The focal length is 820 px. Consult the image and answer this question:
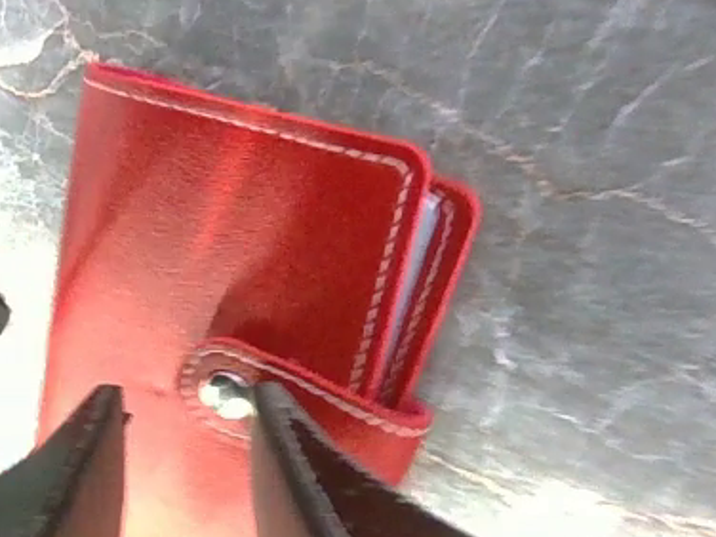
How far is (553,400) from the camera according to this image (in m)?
0.149

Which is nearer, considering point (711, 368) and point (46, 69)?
point (711, 368)

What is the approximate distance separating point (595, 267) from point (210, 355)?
0.225ft

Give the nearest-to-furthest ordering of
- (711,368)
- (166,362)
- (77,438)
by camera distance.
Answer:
(77,438) < (711,368) < (166,362)

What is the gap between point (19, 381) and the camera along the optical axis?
19.9cm

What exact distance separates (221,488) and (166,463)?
1.3 cm

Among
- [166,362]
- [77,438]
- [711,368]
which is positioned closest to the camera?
[77,438]

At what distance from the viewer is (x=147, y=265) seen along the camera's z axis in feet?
0.513

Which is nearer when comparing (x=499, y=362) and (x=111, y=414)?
(x=111, y=414)

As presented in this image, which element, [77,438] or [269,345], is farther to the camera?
[269,345]

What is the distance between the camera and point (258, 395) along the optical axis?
0.447ft

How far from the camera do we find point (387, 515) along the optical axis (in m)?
0.088

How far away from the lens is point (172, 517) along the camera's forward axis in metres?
0.170

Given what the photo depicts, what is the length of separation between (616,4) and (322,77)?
0.157 feet

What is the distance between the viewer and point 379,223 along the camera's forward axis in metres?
0.140

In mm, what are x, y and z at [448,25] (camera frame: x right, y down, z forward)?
(14, -40, 142)

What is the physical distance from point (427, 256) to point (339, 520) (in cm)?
7.2

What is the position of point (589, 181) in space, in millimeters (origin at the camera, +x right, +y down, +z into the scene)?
(35, -13, 139)

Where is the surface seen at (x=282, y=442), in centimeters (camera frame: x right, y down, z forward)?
(-1.0, 2.3, 11.0)

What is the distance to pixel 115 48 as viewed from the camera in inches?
6.54

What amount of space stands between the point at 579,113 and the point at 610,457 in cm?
5.8

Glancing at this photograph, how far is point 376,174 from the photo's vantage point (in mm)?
139

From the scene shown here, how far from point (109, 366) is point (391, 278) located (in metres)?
0.064
